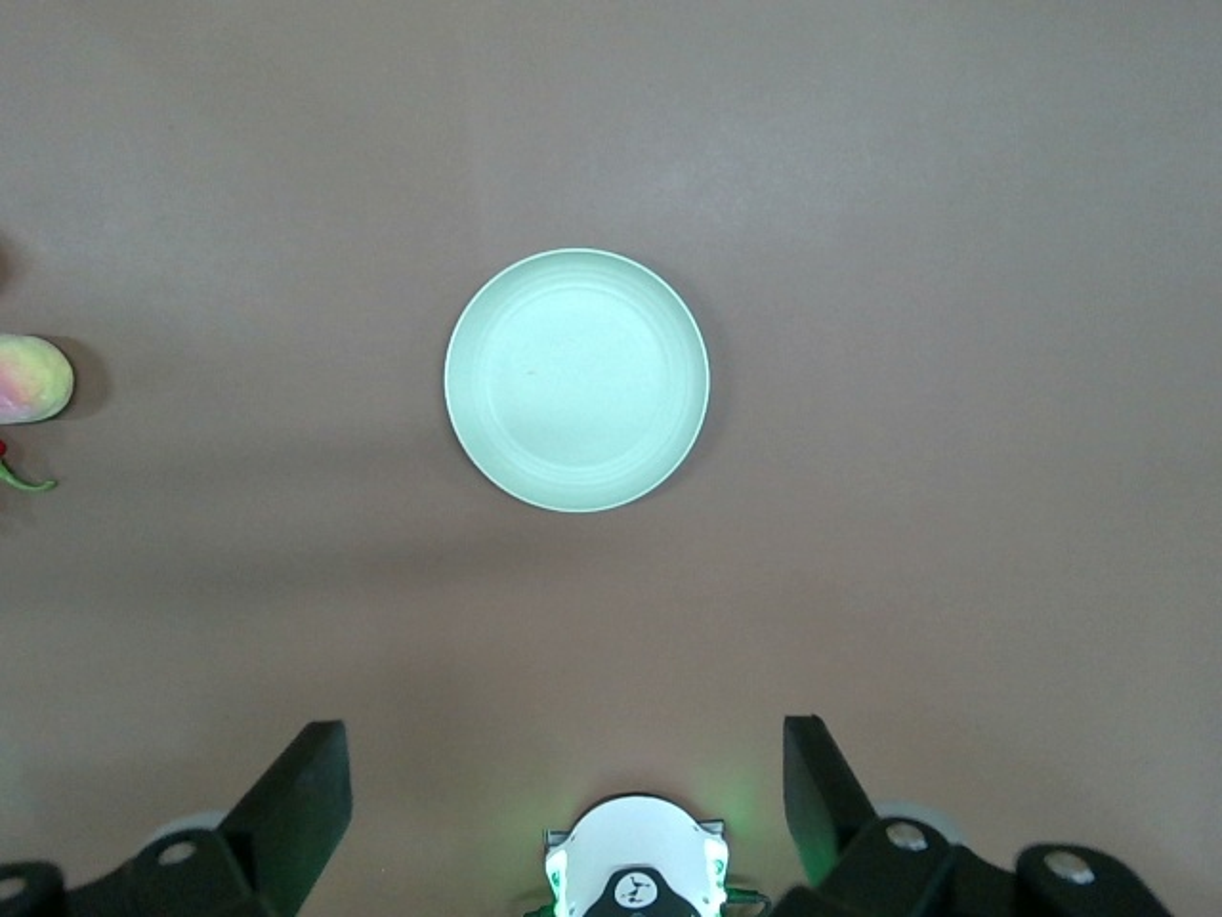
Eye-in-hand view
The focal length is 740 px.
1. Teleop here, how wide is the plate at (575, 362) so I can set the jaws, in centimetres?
Looks like 22.4 centimetres.
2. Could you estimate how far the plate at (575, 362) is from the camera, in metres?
I'd estimate 0.644 metres.
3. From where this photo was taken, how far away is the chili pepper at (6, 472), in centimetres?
It's 64.9 centimetres away.
